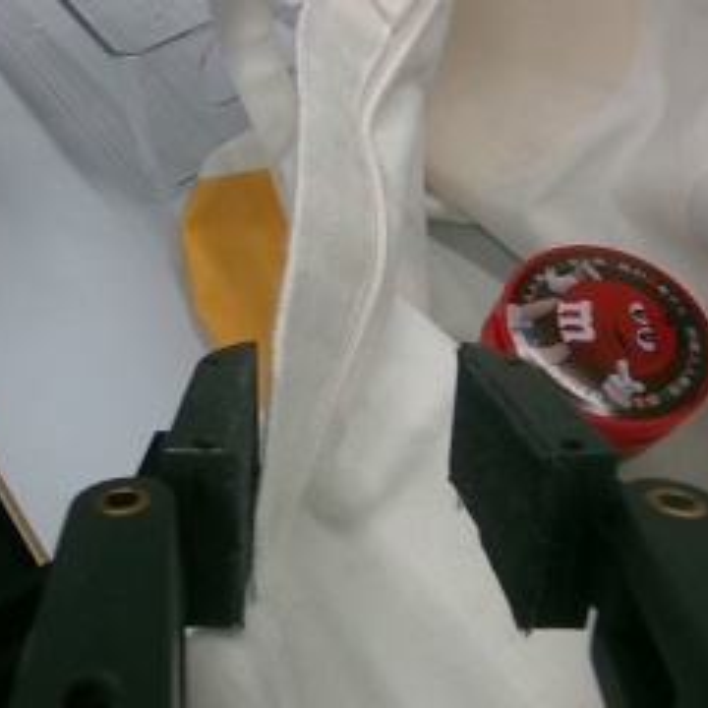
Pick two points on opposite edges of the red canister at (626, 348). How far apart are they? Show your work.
True size ≈ 6.3 cm
Opposite edges: (520, 265), (697, 403)
Size in the image = sqrt((697 - 520)^2 + (403 - 265)^2) = 224 px
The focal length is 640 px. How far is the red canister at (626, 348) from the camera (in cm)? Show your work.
Distance from the camera = focal length * true size / size in the image = 640 * 6.3 / 224 = 18.0 cm
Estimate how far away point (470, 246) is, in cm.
28.7
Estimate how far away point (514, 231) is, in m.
0.27
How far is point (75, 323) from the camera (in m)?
0.27
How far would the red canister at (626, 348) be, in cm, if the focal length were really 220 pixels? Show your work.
Distance from the camera = focal length * true size / size in the image = 220 * 6.3 / 224 = 6.2 cm
